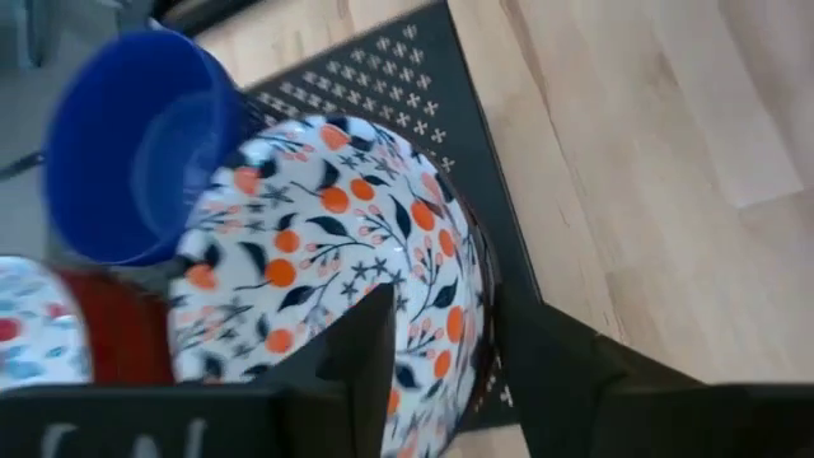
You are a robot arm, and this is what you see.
Which one's nearer to the gripper jaws — the white floral mini bowl near column 332, row 216 or the blue bowl near column 143, row 139?
Answer: The white floral mini bowl
